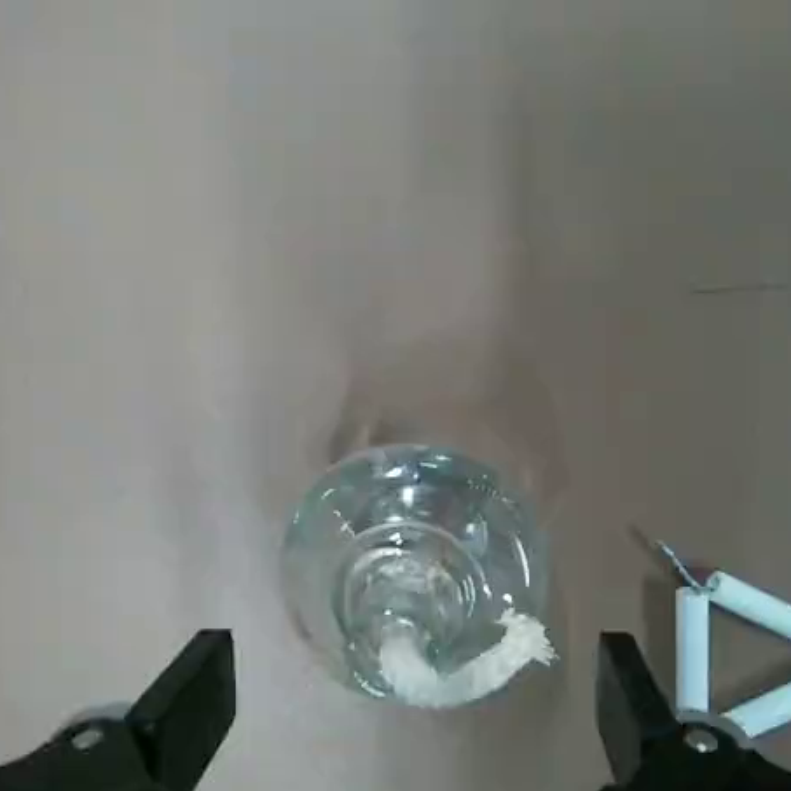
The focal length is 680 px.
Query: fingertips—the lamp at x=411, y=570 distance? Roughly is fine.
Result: I'd put it at 5 cm.
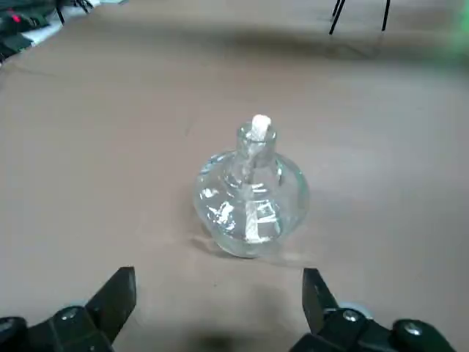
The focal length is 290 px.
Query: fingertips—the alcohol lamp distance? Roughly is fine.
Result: I'd put it at 5 cm.
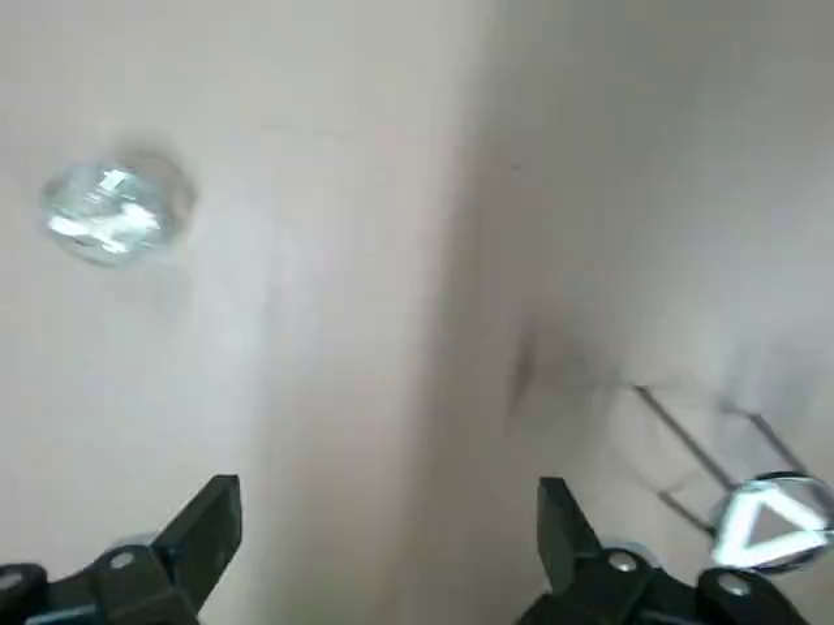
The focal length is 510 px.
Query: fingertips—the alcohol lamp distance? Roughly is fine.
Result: I'd put it at 37 cm.
